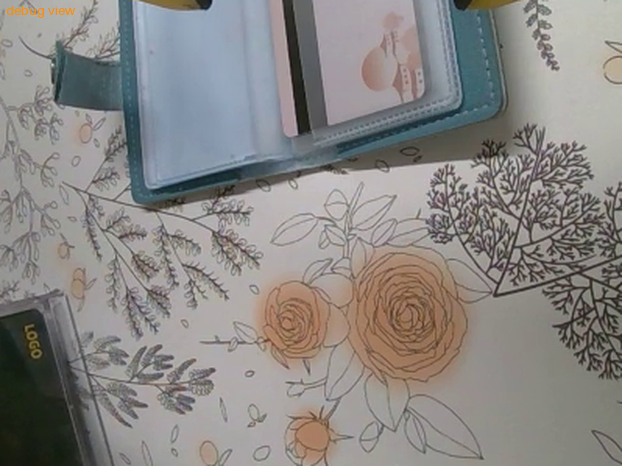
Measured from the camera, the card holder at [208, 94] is 217 mm away.
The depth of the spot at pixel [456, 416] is 175 mm.
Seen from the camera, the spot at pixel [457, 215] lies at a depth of 175 mm.
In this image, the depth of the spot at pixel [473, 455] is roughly 172 mm.
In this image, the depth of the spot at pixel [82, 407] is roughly 276 mm.
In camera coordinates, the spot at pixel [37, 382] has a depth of 275 mm.
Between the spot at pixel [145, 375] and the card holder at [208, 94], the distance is 116 mm.
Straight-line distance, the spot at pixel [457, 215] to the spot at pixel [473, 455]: 68 mm.
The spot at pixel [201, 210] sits 234 mm from the camera.
